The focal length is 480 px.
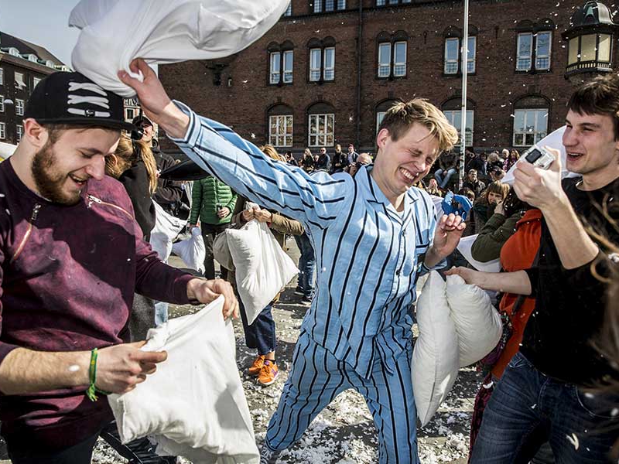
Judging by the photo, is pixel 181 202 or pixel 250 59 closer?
pixel 181 202

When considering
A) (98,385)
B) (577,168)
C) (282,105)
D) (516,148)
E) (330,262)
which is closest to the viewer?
(98,385)

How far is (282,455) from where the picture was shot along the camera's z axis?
3.08 metres

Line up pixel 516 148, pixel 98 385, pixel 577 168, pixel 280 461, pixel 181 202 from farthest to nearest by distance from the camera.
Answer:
pixel 516 148 > pixel 181 202 > pixel 280 461 > pixel 577 168 > pixel 98 385

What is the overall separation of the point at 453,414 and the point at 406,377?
1623 millimetres

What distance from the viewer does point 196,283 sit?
1989 mm

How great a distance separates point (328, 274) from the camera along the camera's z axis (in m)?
2.17

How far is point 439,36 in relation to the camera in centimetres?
2292

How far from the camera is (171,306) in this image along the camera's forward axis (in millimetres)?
5933

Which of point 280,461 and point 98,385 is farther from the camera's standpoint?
point 280,461

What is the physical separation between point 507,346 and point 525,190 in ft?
3.92

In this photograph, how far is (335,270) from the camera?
7.03ft

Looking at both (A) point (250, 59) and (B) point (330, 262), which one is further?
(A) point (250, 59)

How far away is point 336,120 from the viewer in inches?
971

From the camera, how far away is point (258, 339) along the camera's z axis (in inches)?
165

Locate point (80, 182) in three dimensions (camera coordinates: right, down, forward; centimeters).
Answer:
(-77, -17, 163)

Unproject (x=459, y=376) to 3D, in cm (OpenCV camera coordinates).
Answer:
(135, 130, 425)

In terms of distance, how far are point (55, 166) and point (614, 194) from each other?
197 centimetres

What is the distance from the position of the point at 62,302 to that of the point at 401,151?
1471 millimetres

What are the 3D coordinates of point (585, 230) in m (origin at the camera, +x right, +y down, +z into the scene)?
(0.97, 0.00, 1.64)

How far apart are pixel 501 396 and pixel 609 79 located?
1.32 meters

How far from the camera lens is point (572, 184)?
1.95 metres

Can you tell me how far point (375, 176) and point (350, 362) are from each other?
34.0 inches
